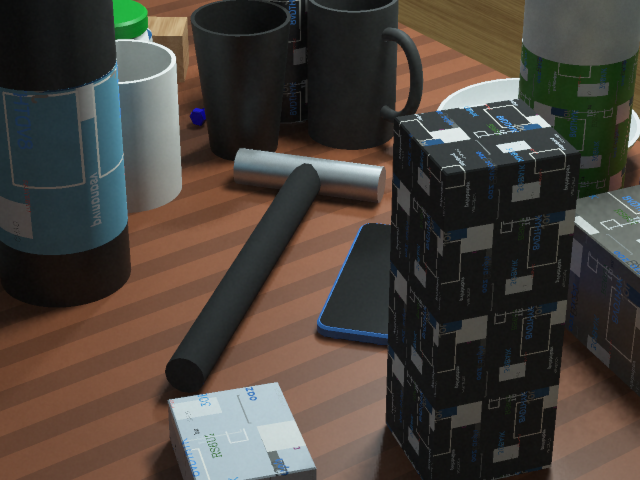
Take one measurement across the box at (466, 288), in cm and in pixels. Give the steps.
Real span ≈ 10.0 cm
Endpoints: (389, 286), (567, 291)
Span in the image = √((567 − 389)² + (291 − 286)²) = 178 px
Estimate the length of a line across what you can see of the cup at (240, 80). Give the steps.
Real span ≈ 6.3 cm
Endpoints: (200, 80), (283, 80)
Span in the image = 283 − 200 = 83 px
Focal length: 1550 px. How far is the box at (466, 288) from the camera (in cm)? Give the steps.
Depth = focal length × real span / span in the image = 1550 × 10.0 / 178 = 87.1 cm
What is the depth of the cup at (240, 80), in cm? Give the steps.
Depth = focal length × real span / span in the image = 1550 × 6.3 / 83 = 117.7 cm
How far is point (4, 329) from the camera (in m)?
0.995
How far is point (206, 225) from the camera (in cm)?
111.3
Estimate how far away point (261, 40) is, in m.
1.143
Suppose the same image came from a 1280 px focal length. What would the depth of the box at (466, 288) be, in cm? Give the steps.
Depth = focal length × real span / span in the image = 1280 × 10.0 / 178 = 71.9 cm
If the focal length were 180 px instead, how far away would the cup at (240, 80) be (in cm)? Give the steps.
Depth = focal length × real span / span in the image = 180 × 6.3 / 83 = 13.7 cm
